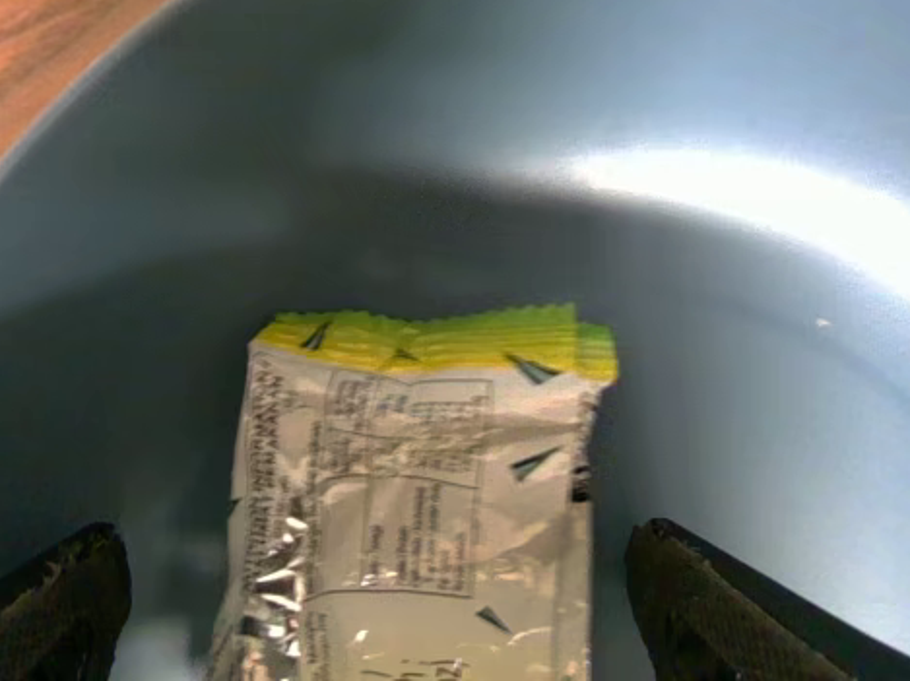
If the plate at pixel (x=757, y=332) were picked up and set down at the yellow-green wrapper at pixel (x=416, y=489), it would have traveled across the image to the left.
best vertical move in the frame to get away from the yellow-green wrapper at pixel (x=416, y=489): down
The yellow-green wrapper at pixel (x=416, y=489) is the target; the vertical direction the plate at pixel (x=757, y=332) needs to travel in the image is down.
